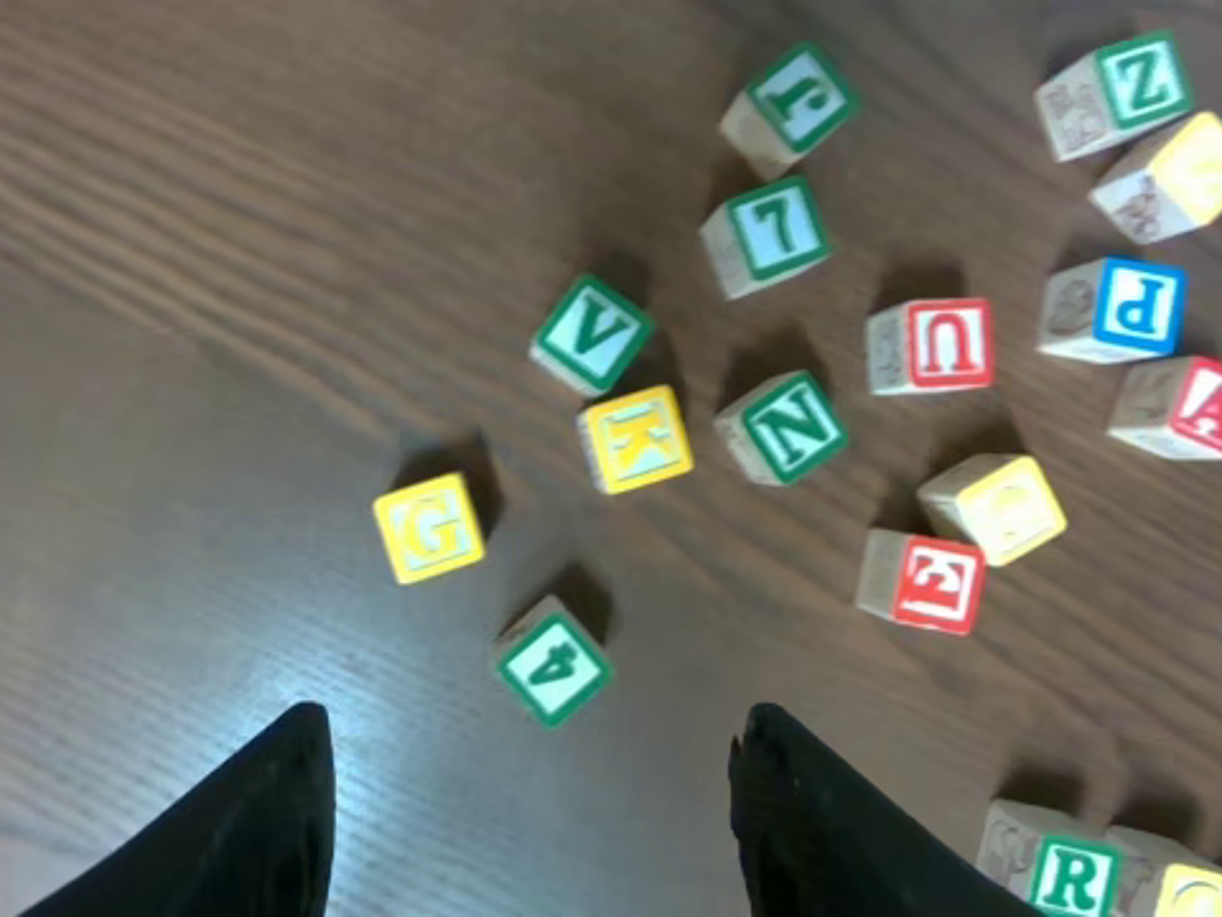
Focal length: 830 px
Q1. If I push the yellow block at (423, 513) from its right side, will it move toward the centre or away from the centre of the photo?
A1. away from the centre

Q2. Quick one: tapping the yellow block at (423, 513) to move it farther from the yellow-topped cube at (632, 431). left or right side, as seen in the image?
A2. right

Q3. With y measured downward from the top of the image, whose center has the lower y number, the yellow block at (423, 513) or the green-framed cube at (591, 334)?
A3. the green-framed cube

